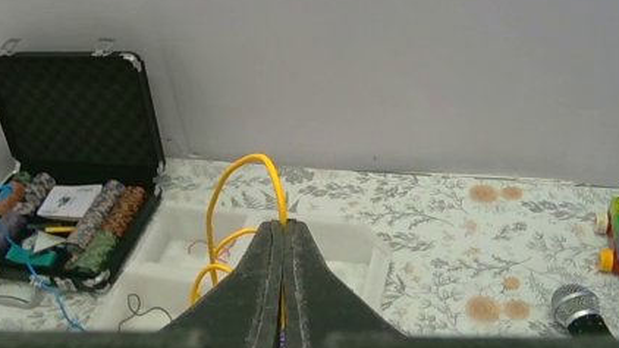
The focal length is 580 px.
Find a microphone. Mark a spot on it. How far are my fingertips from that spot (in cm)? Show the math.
Where the fingertips would meet: pixel (284, 235), depth: about 14.9 cm
Microphone: pixel (574, 304), depth: about 64.4 cm
Forward = object depth - fingertip depth = 64.4 - 14.9 = 49.5 cm
Right of the fingertips: about 32.2 cm
Down from the fingertips: about 14.3 cm
Straight-line distance = sqrt(forward^2 + right^2 + down^2) = sqrt(49.5^2 + 32.2^2 + 14.3^2) = 60.8 cm
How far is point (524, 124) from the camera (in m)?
0.82
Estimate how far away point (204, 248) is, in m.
0.85
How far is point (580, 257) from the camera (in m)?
0.74
